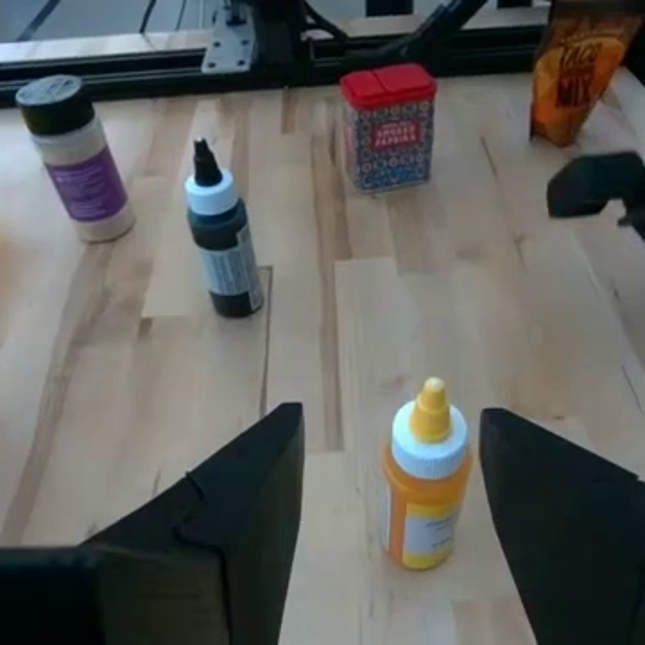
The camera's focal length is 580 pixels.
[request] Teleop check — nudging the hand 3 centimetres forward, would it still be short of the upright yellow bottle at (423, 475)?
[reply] Yes
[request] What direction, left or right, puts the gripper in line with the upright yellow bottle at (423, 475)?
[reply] Right, no doubt.
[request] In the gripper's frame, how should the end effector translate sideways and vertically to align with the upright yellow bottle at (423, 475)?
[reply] Move the gripper 2.0 centimetres right and 6.6 centimetres down.
